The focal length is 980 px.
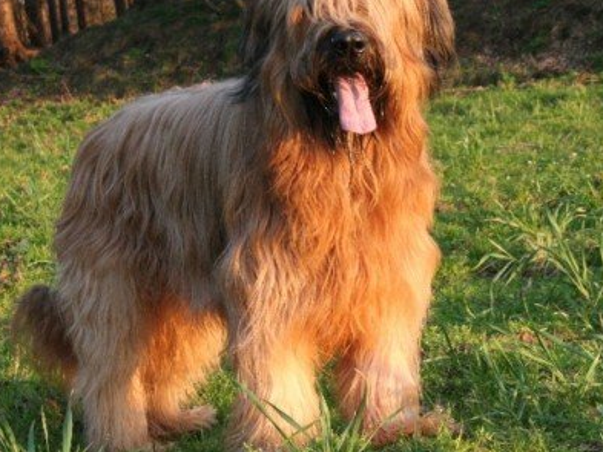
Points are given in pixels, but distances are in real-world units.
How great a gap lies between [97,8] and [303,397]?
41.2m

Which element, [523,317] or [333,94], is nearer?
[333,94]

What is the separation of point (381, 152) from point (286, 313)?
0.65 m

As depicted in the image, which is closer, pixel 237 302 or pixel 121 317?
pixel 237 302

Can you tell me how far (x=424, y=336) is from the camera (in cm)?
473

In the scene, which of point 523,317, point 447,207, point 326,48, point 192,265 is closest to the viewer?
point 326,48

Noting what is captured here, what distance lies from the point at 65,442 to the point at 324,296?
1.02m

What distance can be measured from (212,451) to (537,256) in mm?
2155

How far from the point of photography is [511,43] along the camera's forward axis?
14.6 meters

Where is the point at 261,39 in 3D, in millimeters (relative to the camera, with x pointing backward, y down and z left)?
(-3482, -669, 142)

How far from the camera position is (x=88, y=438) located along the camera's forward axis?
4146mm

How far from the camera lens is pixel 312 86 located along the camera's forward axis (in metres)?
3.18

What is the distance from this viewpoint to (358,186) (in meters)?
3.39

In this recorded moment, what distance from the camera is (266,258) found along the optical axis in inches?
134

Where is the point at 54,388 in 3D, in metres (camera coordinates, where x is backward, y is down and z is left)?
(-4.65, 0.76, 1.15)

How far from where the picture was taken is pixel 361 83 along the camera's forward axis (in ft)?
10.6

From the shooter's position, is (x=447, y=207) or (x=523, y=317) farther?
(x=447, y=207)

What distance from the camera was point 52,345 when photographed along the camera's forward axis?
175 inches

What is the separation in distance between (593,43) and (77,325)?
11.1 m

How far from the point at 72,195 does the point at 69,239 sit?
20cm

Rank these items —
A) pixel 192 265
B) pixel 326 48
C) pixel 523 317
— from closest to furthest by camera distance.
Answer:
pixel 326 48
pixel 192 265
pixel 523 317

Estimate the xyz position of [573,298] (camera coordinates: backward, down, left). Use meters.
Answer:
(-4.75, 0.36, -1.34)

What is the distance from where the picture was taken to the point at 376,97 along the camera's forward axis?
3.26 meters
